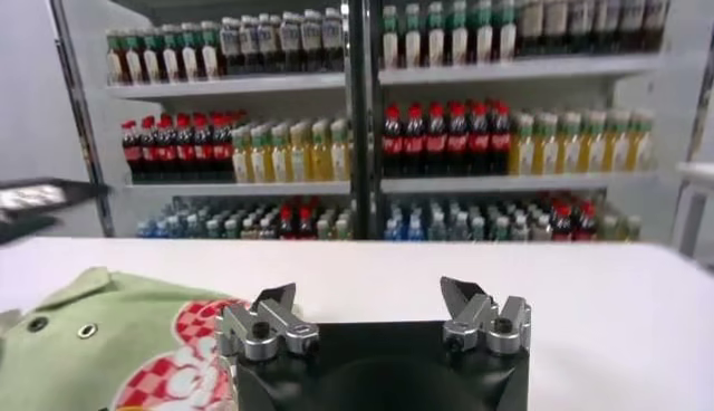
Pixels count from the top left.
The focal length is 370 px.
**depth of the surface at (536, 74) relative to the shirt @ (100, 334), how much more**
827 millimetres.

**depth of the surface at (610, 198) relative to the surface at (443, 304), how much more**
1037 millimetres.

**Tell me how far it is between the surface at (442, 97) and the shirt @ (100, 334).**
1381 millimetres.

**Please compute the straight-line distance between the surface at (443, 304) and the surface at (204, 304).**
244 millimetres.

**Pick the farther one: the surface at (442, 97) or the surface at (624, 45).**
The surface at (442, 97).

